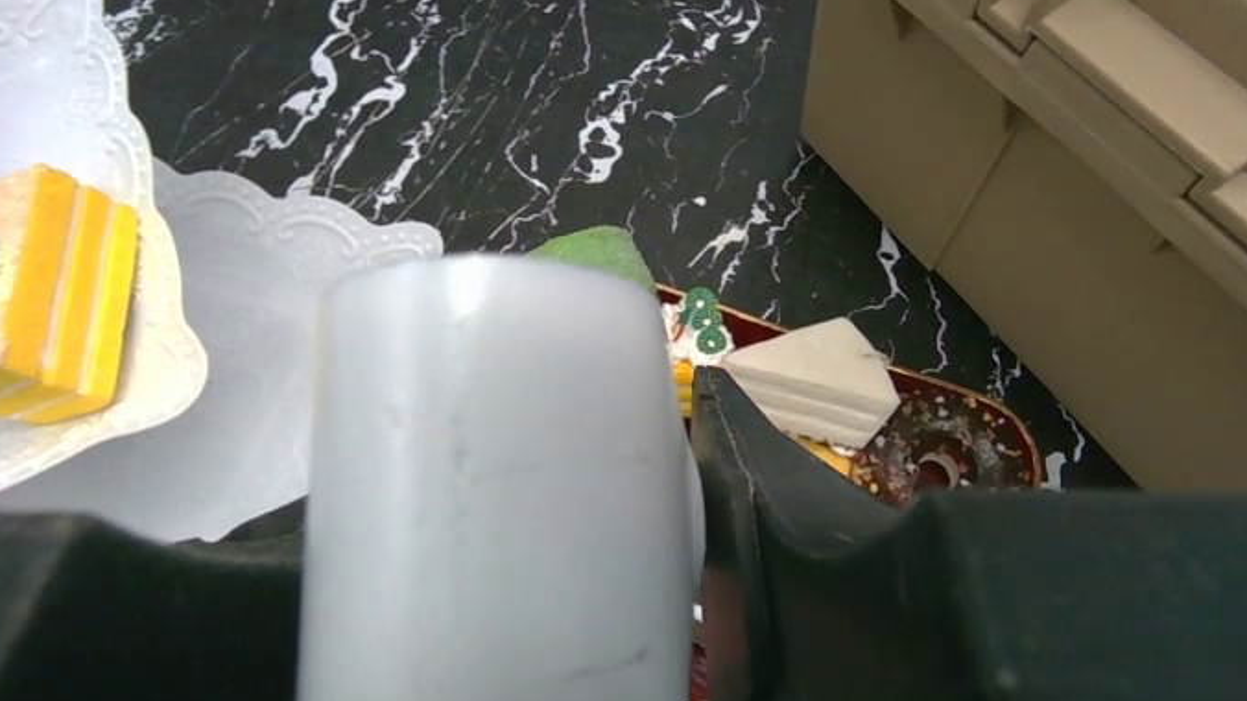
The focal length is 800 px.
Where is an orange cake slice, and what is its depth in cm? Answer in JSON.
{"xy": [24, 355], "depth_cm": 20.0}
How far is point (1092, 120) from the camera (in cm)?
22.3
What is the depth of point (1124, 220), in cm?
25.8
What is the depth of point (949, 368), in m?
0.369
